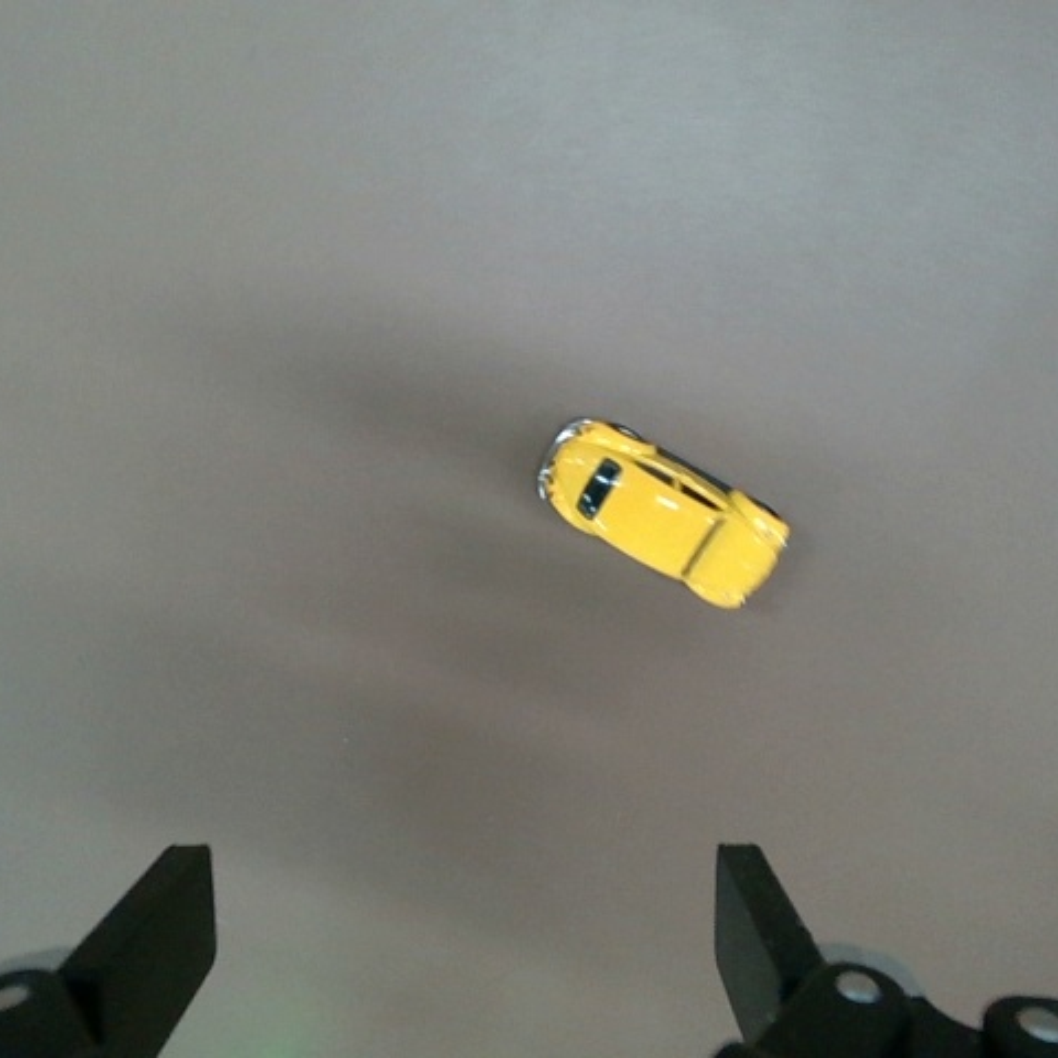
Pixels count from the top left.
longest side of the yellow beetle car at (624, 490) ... 0.108 meters
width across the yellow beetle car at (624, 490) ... 0.047 meters
